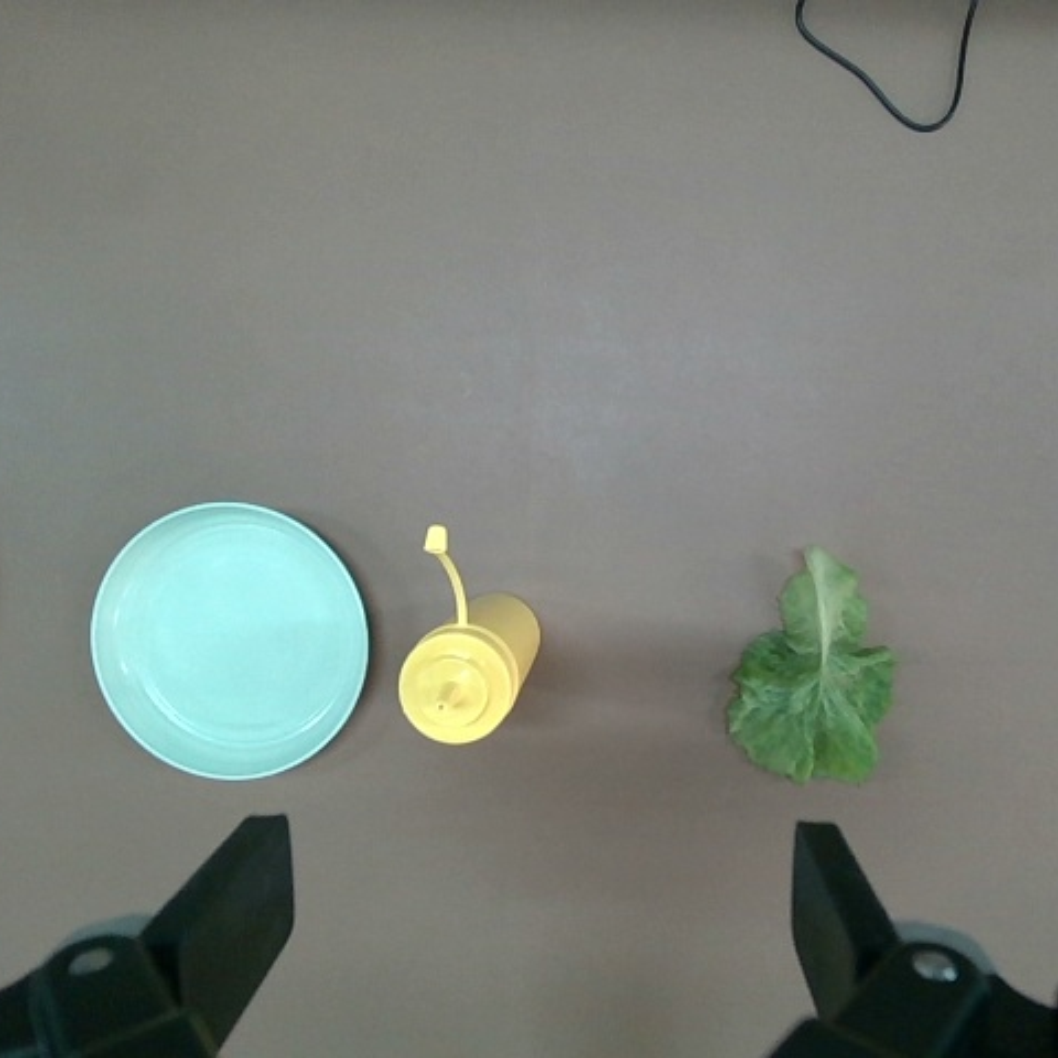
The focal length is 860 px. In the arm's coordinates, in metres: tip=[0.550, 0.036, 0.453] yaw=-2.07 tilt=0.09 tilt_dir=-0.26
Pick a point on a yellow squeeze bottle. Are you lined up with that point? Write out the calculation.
Yellow squeeze bottle: at (461, 677)
Where the gripper would land: (600, 596)
Gap right in the image ≈ -0.069 m
Gap up in the image ≈ -0.023 m
Image right, in the arm's axes = (cos(yaw), sin(yaw)) = (cos(-2.07), sin(-2.07)) = (-0.479, -0.878)
Image up, in the arm's axes = (-sin(yaw), cos(yaw)) = (0.878, -0.479)
Move = gap right × image right + gap up × image up = -0.069 × (-0.479, -0.878) + (-0.023) × (0.878, -0.479) = (0.013, 0.072) m
New position = tip + move = (0.550, 0.036) + (0.013, 0.072) = (0.563, 0.108) m
Distance to move = √(0.013² + 0.072²) = 0.073 m
Lined up (within 0.02 m)? 0.073 ≥ 0.02, so no
